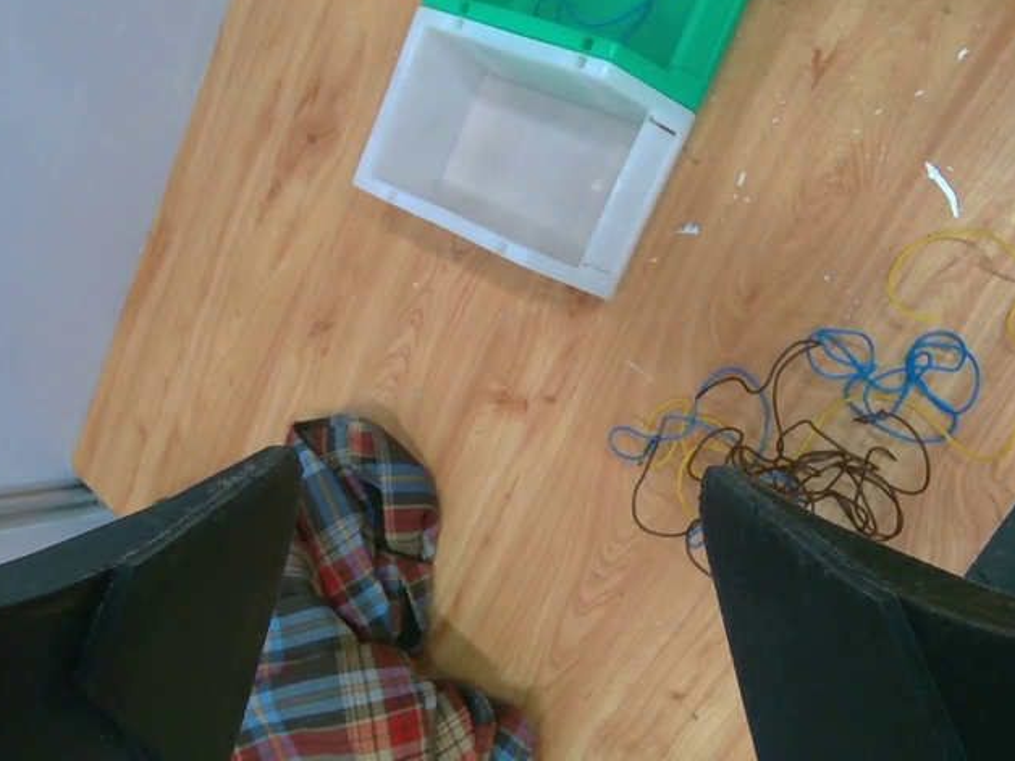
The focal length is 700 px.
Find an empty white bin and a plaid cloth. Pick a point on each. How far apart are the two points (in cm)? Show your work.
Empty white bin: at (516, 252), depth ≈ 40.8 cm
Plaid cloth: at (351, 632), depth ≈ 46.4 cm
Gap across the image ≈ 26.5 cm
Depth gap = 46.4 - 40.8 = 5.6 cm
Distance = √(gap across the image² + depth gap²) = √(26.5² + 5.6²) = 27.1 cm
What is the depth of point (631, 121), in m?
0.45
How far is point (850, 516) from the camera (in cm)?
39.1
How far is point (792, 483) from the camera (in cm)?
40.9
